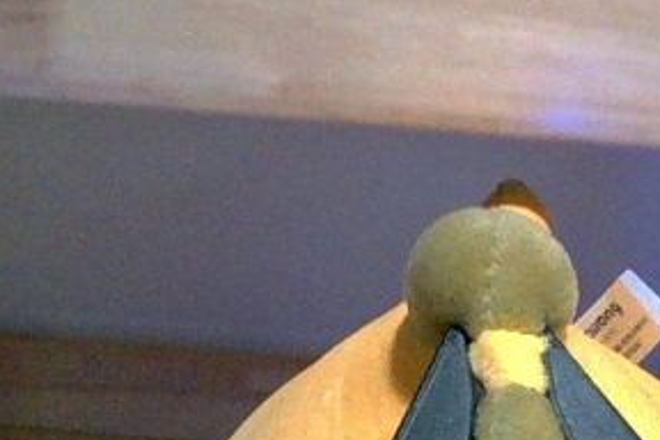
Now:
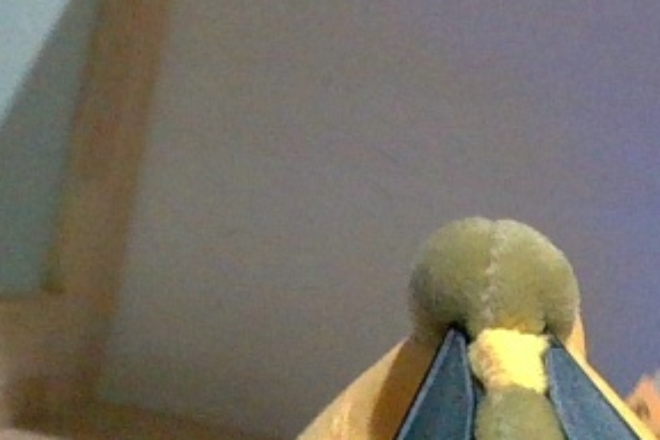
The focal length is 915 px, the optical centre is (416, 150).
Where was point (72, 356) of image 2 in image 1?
out of view
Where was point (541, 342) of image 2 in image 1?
on the gripper
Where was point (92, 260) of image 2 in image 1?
out of view
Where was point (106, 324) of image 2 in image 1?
out of view
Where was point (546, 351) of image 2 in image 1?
on the gripper
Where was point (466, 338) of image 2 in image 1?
on the gripper
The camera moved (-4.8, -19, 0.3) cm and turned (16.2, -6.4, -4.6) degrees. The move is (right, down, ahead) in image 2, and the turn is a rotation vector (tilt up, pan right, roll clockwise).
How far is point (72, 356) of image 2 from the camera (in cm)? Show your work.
Match in image 1: out of view, so can't triangulate
Estimated depth ≈ 56.8 cm
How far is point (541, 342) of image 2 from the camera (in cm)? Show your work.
Match in image 1: it moves with the camera, so can't triangulate
Estimated depth ≈ 9.3 cm
